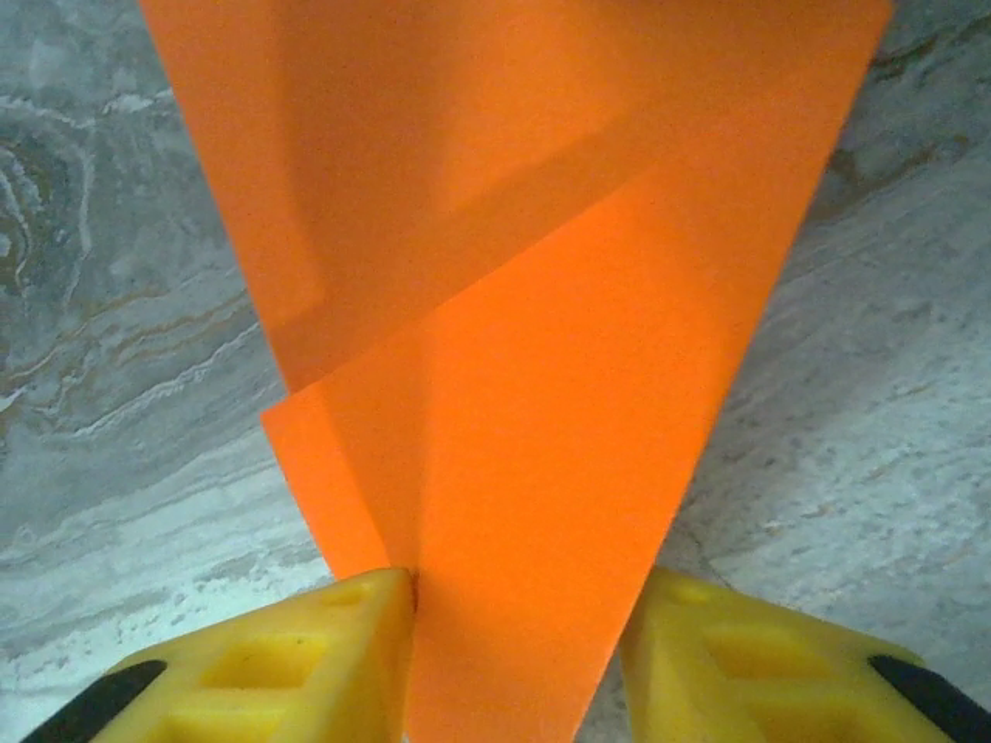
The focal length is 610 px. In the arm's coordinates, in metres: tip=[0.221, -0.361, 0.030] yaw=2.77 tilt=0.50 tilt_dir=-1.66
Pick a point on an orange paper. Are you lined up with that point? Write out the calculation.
Orange paper: at (514, 217)
Where the gripper would land: (511, 600)
Offset right in the image ≈ 0.000 m
Offset up in the image ≈ 0.060 m
Image right, in the arm's axes = (cos(yaw), sin(yaw)) = (cos(2.77), sin(2.77)) = (-0.932, 0.363)
Image up, in the arm's axes = (-sin(yaw), cos(yaw)) = (-0.363, -0.932)
Move = offset right * image right + offset up * image up = 0.000 * (-0.932, 0.363) + 0.060 * (-0.363, -0.932) = (-0.022, -0.056) m
New position = tip + move = (0.221, -0.361) + (-0.022, -0.056) = (0.199, -0.417) m
Distance to move = sqrt((-0.022)^2 + (-0.056)^2) = 0.060 m
Lined up (within 0.02 m)? 0.060 >= 0.02, so no
